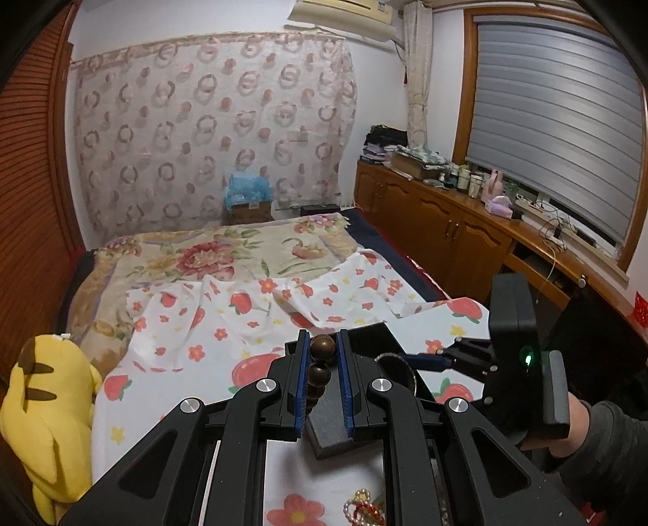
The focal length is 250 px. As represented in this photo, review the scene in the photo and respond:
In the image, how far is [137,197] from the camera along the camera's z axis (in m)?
1.456

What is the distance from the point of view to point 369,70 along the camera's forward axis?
159.5 cm

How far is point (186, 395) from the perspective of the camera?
0.248 metres

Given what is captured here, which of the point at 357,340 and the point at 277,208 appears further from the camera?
the point at 277,208

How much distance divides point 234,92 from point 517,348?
6.653ft

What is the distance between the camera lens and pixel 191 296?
758 millimetres

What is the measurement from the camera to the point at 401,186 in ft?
5.576

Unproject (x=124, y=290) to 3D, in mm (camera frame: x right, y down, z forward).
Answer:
(-746, 56, 713)

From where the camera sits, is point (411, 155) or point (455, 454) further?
point (411, 155)

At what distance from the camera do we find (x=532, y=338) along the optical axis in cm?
9.0

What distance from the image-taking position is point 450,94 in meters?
1.394

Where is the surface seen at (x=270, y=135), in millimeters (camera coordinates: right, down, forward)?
(-418, -1094, 1692)

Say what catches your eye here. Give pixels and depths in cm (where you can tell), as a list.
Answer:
- box (328, 425): 19.9 cm
- yellow plush toy (45, 409)
- brown wooden bead bracelet (323, 349)

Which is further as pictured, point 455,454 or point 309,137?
point 309,137

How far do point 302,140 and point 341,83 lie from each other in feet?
2.018

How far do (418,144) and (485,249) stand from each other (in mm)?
1132

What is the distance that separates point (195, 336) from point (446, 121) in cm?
215.1

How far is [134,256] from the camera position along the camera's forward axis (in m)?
0.898
